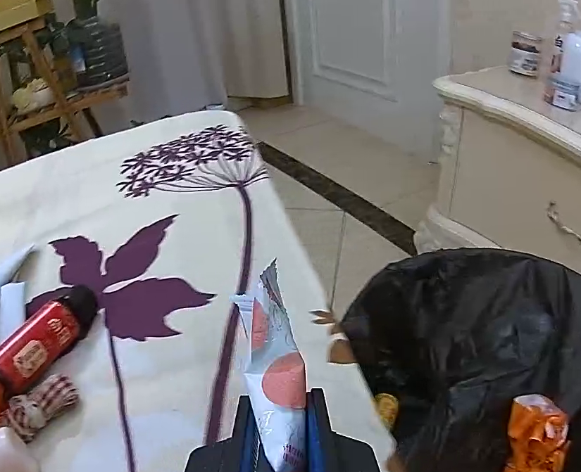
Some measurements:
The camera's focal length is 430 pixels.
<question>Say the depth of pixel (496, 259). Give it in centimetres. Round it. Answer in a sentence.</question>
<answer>From where the picture was taken, pixel (496, 259) is about 34 centimetres away.</answer>
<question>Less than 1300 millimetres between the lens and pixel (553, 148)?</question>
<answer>Yes</answer>
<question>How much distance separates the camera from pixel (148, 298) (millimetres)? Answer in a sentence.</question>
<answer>The z-distance from the camera to pixel (148, 298) is 213 millimetres.</answer>
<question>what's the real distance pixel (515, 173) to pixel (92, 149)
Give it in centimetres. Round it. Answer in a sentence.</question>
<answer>From pixel (515, 173) to pixel (92, 149) it is 75 centimetres.</answer>
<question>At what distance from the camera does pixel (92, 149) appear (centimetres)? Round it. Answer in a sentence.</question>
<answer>Looking through the camera, pixel (92, 149) is about 39 centimetres away.</answer>
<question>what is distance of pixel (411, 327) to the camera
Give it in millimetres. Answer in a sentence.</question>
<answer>The distance from the camera to pixel (411, 327) is 340 millimetres.</answer>
